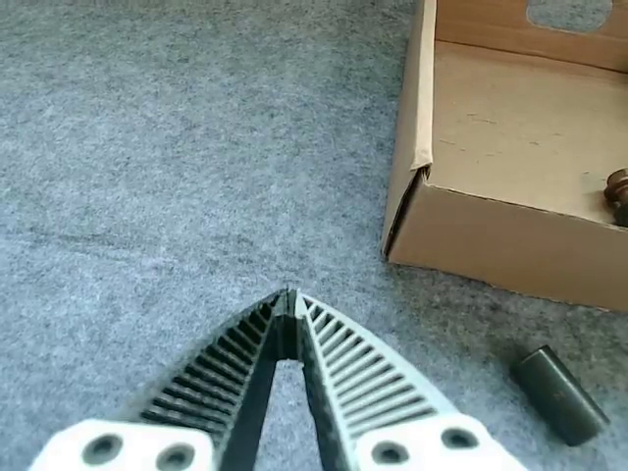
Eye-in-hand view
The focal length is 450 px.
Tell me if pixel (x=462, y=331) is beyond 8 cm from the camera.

Yes.

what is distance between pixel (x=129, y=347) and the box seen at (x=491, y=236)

14.1 cm.

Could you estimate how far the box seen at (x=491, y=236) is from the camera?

16.3 cm.

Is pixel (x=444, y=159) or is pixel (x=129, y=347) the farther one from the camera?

Pixel (x=444, y=159).

